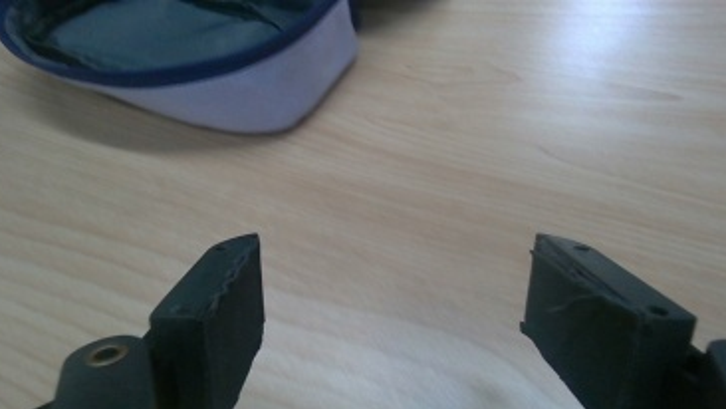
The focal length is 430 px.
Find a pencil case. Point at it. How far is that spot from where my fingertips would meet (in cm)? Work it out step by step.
Where the fingertips would meet: pixel (392, 263), depth ≈ 11.2 cm
Pencil case: pixel (231, 64), depth ≈ 18.2 cm
Ahead = object depth - fingertip depth = 18.2 - 11.2 = 7.0 cm
Right of the fingertips ≈ -6.3 cm
Down from the fingertips ≈ -8.0 cm
Distance = √(ahead² + right² + down²) = √(7.0² + (-6.3)² + (-8.0)²) = 12.4 cm
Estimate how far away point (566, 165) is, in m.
0.185
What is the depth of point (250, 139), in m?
0.217
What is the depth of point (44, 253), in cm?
18.8
